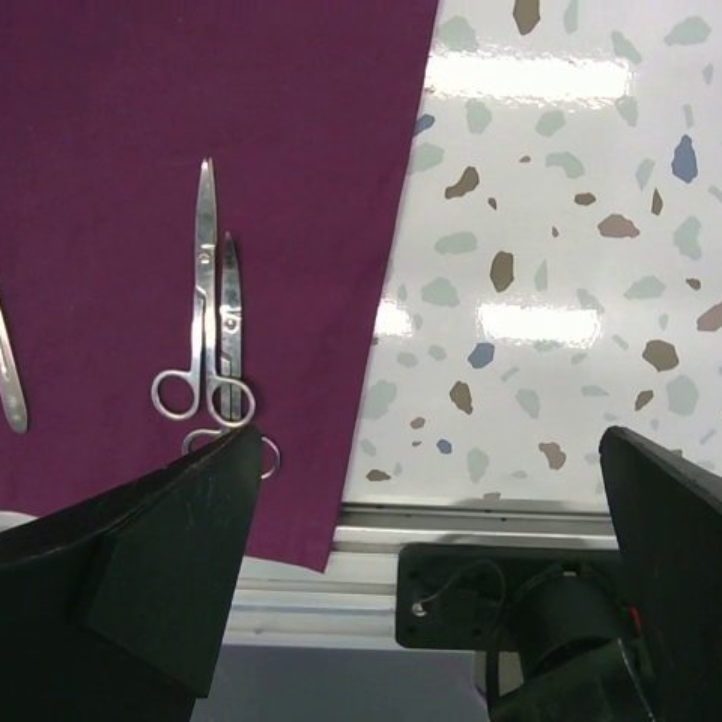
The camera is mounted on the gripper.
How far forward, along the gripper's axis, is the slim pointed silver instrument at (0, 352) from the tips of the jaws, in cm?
12.2 cm
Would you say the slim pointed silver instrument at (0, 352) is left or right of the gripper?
left
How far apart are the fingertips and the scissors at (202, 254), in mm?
200 mm
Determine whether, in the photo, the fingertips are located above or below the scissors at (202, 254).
below
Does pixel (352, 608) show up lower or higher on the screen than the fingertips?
lower
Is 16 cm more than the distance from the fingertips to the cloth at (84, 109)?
no
